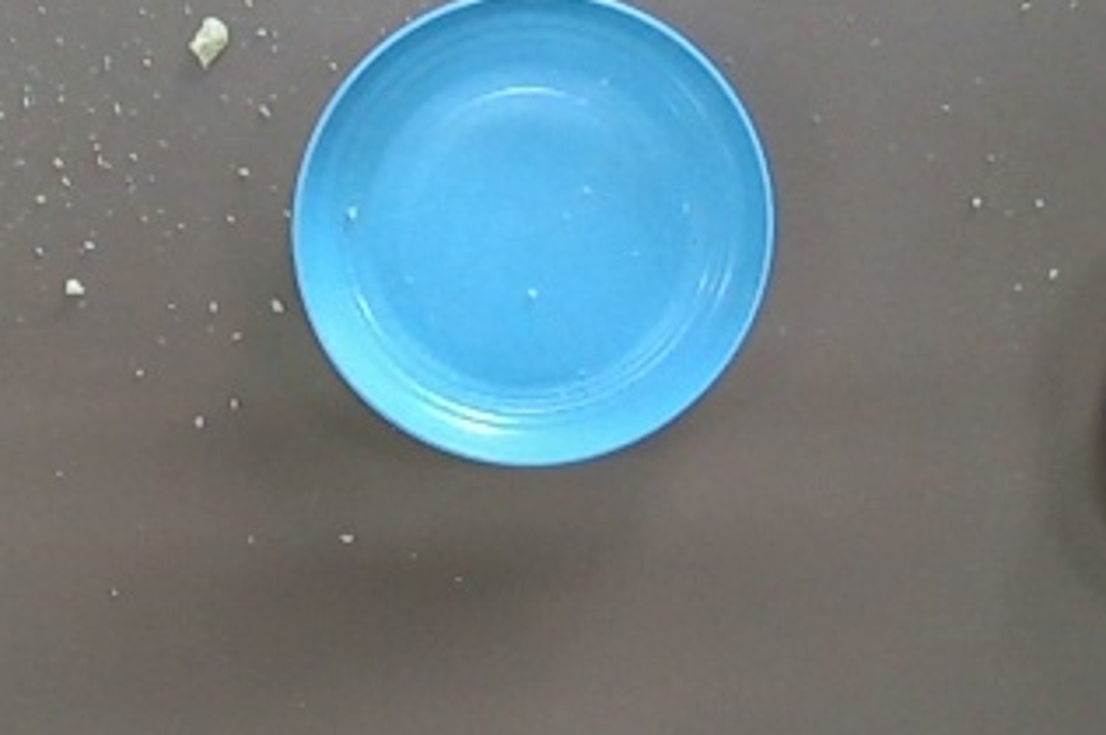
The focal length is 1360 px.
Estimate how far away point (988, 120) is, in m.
0.571
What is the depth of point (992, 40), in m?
0.565
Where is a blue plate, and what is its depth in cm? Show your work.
Position in the image: (533, 190)
Edges: (295, 227), (771, 227)
Span in pixels = 771 - 295 = 476 px
Physical span ~ 19.7 cm
Distance = focal length * physical span / span in pixels = 1360 * 19.7 / 476 = 56.3 cm
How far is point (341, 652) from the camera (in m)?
0.620
